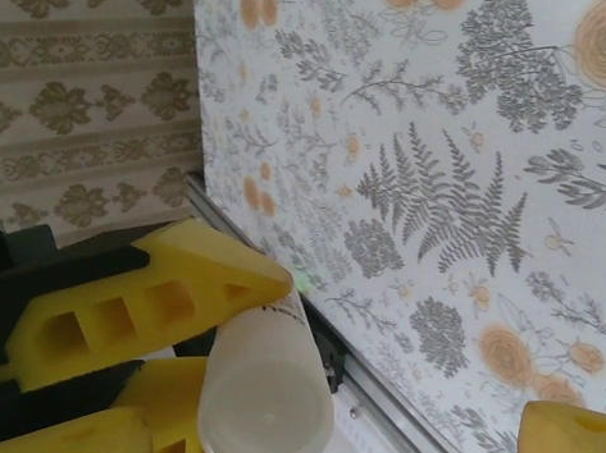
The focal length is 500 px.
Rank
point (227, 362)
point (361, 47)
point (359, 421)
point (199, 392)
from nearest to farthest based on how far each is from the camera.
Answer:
point (227, 362) → point (199, 392) → point (361, 47) → point (359, 421)

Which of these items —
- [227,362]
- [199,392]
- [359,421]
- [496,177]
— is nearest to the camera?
[227,362]

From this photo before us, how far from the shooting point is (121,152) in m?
0.716

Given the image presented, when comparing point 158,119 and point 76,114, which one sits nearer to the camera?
point 76,114

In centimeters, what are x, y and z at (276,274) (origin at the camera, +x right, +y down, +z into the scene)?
(-0.7, 1.2, 12.6)

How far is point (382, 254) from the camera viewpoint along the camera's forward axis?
0.402 meters

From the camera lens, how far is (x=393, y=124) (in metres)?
0.352

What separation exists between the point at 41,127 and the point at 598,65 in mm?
633

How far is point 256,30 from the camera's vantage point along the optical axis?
0.487 meters

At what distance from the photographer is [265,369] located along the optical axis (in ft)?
0.299

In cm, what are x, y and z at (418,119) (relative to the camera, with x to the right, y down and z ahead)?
(7.7, -7.1, 33.0)

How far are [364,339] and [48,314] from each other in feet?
1.239

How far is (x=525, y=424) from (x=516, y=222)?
214 mm

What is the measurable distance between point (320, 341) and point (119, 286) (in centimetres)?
42.5

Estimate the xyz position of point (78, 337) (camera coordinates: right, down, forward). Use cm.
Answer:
(-5.1, 2.6, 11.7)

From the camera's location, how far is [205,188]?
0.745 metres

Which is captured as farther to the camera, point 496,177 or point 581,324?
point 496,177

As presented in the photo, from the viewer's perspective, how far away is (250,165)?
57.7 cm

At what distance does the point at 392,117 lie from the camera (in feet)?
1.153

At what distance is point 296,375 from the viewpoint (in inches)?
3.61

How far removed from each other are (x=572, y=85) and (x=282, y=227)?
35.4cm

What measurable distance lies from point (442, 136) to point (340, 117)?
0.112m

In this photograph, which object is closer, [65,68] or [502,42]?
[502,42]
